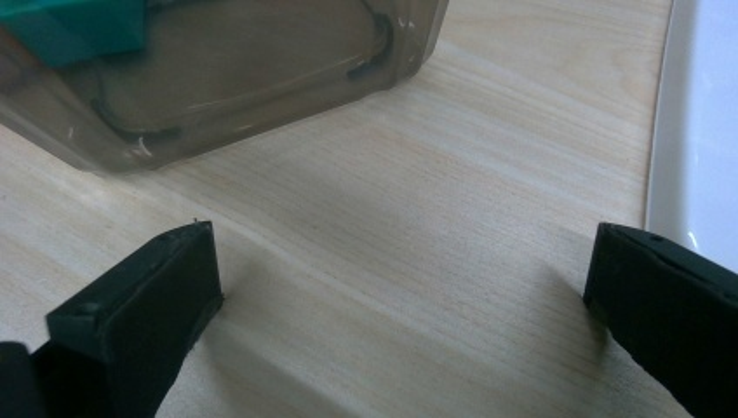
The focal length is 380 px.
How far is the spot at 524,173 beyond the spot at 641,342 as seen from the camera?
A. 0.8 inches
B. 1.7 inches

B.

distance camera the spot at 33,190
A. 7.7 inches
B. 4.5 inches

B.

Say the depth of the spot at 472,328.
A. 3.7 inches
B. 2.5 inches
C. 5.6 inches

A.

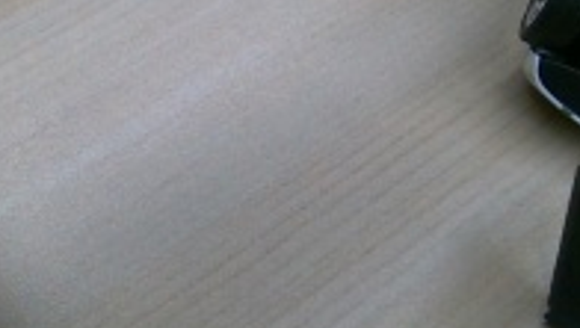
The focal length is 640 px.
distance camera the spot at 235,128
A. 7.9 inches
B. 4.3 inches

B.

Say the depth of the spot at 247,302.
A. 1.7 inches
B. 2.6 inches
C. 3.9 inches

C.

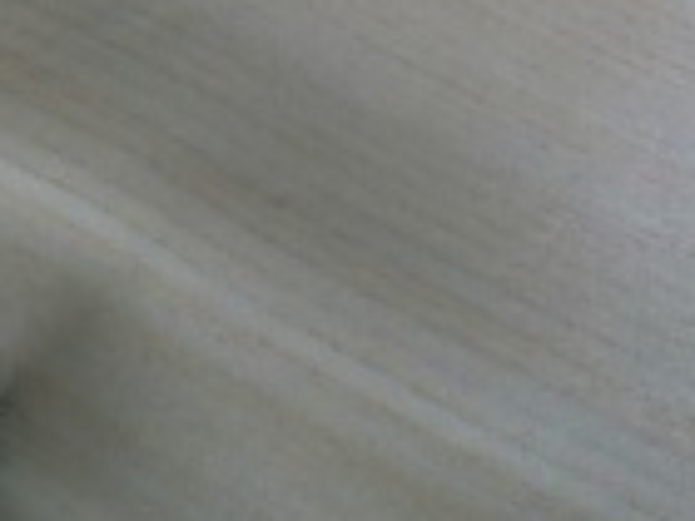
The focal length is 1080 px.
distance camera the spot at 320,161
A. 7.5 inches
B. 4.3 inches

B.

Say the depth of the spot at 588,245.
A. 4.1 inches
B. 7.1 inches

A.

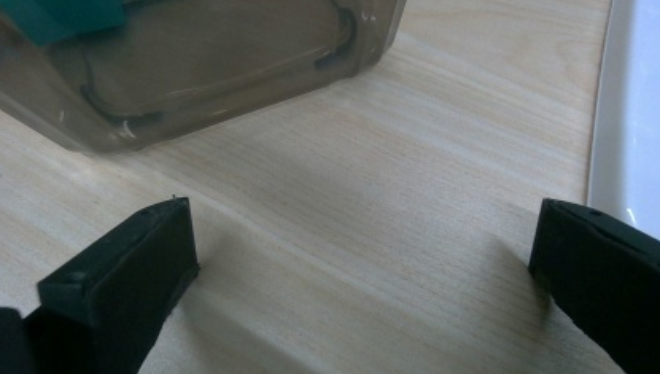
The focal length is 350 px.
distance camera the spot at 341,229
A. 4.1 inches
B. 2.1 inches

A.

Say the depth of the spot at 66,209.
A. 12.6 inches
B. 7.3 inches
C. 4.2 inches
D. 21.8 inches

C.

